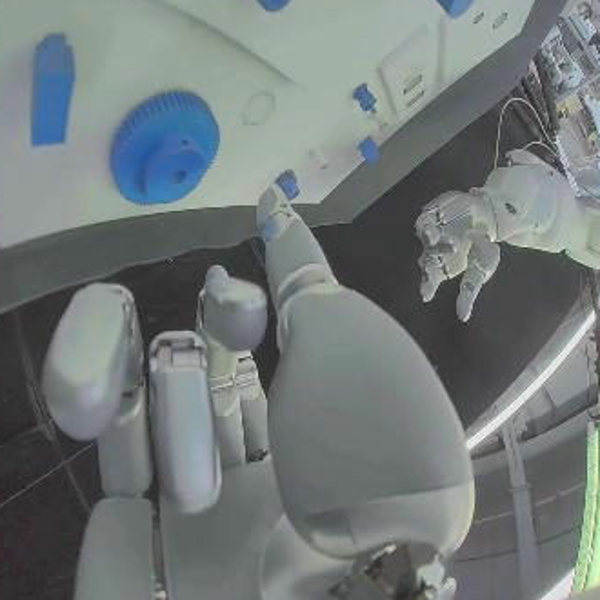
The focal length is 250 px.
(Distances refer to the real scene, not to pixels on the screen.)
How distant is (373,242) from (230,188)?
37.04 inches

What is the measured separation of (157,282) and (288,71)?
0.63 metres

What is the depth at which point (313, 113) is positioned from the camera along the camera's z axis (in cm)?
17.3

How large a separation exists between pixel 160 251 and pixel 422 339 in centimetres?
111.2

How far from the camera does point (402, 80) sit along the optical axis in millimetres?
180

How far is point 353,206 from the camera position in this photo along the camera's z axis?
23.84 inches

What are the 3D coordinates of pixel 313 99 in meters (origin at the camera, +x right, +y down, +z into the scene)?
(0.011, -0.118, 0.157)

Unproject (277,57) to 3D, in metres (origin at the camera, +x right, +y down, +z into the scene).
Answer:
(-0.010, -0.094, 0.096)

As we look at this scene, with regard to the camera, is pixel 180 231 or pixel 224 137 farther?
pixel 180 231

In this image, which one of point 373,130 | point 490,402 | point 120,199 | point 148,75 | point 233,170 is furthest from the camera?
point 490,402

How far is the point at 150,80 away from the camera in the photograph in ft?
0.25

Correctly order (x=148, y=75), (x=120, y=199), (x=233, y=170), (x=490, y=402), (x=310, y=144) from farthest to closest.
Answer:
(x=490, y=402) > (x=310, y=144) > (x=233, y=170) > (x=120, y=199) > (x=148, y=75)

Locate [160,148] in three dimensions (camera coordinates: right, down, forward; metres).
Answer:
(-0.061, -0.056, 0.092)

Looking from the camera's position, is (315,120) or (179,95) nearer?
(179,95)

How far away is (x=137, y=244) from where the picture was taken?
17.2cm

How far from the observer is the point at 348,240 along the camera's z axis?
1.06 m

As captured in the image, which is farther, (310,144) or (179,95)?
(310,144)

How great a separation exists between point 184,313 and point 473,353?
125.6 centimetres

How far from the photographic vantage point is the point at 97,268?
0.15m

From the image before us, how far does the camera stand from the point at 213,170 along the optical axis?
0.16m

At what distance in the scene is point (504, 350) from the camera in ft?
3.29

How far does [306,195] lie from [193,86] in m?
0.25

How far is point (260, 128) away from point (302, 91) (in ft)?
0.12
